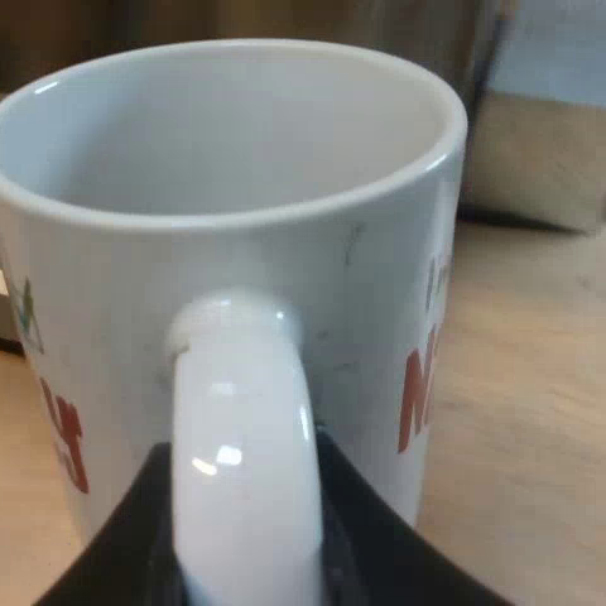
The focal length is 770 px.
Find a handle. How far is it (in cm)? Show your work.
Pixel: (246, 499)
Opposite edges: (173, 451), (315, 447)
Size in pixels = √((315 − 173)² + (451 − 447)²) = 142 px
Real size ≈ 1.7 cm
Distance = focal length × real size / size in pixels = 770 × 1.7 / 142 = 9.2 cm
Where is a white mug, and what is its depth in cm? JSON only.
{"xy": [154, 287], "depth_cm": 10.6}
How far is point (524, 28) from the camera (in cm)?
42.1
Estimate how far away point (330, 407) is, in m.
0.131
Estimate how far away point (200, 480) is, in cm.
8.6
